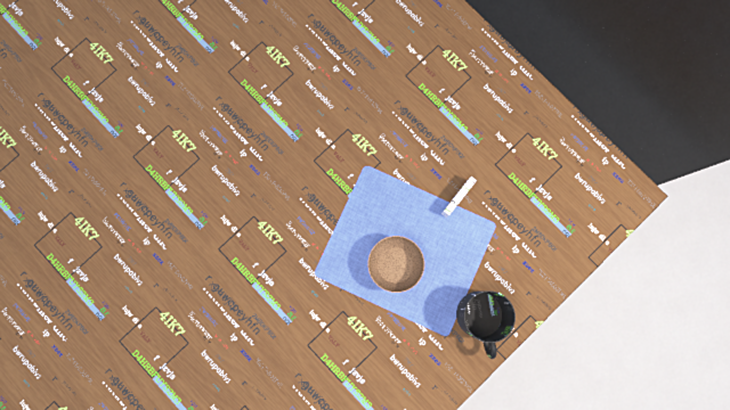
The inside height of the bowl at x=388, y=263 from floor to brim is 4.1 centimeters.
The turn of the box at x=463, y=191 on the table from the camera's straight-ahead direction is 39 degrees.
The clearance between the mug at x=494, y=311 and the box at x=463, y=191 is 13.4 centimeters.
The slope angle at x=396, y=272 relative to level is 0 degrees.
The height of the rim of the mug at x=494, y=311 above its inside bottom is 8.7 centimeters.
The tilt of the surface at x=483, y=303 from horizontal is 0 degrees.
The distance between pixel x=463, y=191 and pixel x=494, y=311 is 21.0 centimeters.
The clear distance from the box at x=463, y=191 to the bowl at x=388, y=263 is 7.4 centimeters.
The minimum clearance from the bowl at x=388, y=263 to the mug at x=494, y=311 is 7.9 centimeters.
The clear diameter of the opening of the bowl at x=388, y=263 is 9.0 centimeters.
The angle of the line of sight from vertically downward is 8 degrees.
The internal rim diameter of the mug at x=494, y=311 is 7.7 centimeters.
